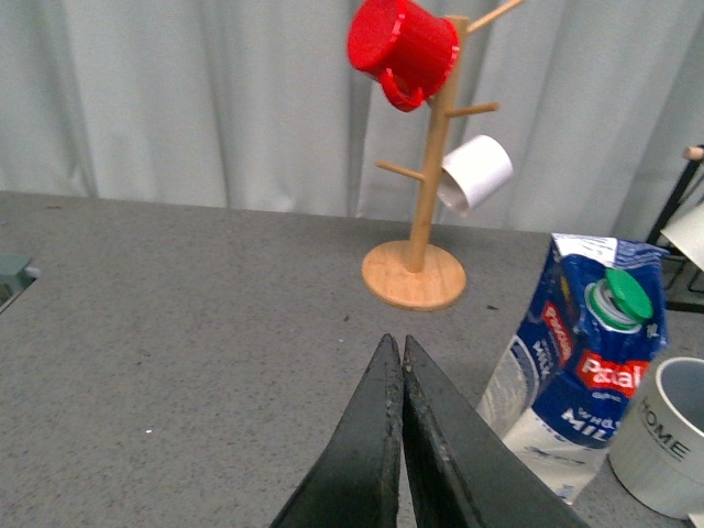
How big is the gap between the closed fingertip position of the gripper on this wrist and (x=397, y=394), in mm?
22

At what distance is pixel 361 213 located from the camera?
663 millimetres

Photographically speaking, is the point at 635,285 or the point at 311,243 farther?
the point at 311,243

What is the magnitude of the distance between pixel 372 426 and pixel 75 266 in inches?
22.87

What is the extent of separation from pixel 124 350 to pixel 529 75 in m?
0.549

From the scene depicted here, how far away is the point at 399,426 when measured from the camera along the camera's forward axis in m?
0.080

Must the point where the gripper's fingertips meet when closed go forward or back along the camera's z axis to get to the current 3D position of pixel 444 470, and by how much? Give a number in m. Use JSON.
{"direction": "back", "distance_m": 0.037}

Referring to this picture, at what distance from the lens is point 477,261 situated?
596 millimetres

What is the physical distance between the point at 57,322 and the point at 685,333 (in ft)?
2.292

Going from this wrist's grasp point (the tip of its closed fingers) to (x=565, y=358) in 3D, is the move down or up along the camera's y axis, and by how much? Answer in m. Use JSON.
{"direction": "down", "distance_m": 0.032}

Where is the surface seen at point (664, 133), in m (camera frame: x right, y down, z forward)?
(0.427, -0.187, 0.593)

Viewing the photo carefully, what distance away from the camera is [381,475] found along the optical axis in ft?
0.200

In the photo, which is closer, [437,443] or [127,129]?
[437,443]

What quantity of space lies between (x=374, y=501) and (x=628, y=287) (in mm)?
232

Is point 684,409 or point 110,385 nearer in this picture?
point 684,409

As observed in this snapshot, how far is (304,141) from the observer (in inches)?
23.70

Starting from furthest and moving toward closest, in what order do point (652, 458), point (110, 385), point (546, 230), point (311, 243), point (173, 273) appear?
point (546, 230), point (311, 243), point (173, 273), point (110, 385), point (652, 458)

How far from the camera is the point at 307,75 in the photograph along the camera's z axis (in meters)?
0.549

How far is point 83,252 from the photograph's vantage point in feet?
1.840

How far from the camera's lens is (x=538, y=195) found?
25.06 inches

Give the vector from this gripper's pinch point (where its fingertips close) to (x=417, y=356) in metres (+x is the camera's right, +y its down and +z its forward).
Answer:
(0.003, -0.001, -0.013)

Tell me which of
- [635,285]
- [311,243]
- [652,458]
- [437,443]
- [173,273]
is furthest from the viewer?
[311,243]

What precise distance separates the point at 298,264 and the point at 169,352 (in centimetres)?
19.4

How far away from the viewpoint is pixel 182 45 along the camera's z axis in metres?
0.538

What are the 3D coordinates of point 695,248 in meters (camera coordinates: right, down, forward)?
(0.375, -0.025, 0.474)

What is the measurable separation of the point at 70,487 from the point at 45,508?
0.058 ft

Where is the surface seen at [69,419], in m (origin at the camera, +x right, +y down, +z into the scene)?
(-0.237, 0.125, 0.367)
